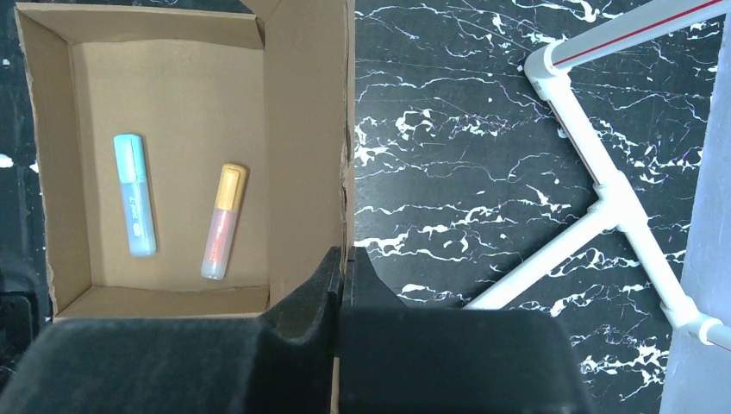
**So which is further, the spot at pixel <477, 252> or the spot at pixel <307, 323>?**
the spot at pixel <477, 252>

**What's the range from the camera to the spot at pixel <20, 311>? In centimeters, please.**
about 36.8 cm

**From the camera's point of view, which is nearer: the spot at pixel <308, 165> or the spot at pixel <696, 226>?**
the spot at pixel <308, 165>

